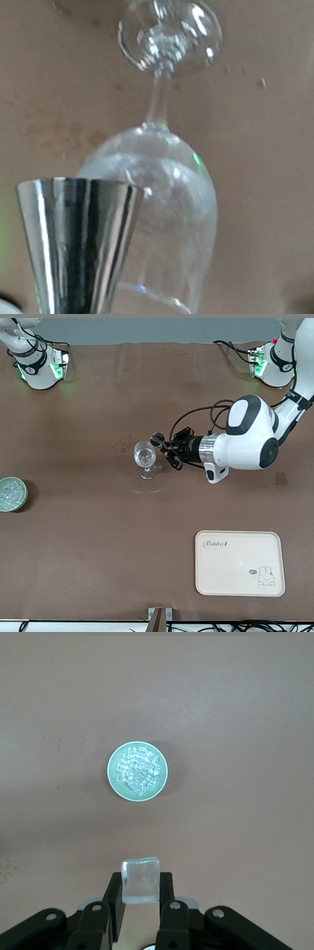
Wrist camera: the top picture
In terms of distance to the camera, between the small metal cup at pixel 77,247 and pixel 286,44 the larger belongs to pixel 286,44.
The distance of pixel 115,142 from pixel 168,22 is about 11 centimeters.
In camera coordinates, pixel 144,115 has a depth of 41 centimeters.
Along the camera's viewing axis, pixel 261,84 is 37 centimeters out.
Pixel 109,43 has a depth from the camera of 35 centimeters.
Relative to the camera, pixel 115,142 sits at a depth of 26 centimeters.
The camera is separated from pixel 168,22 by 33 centimeters.
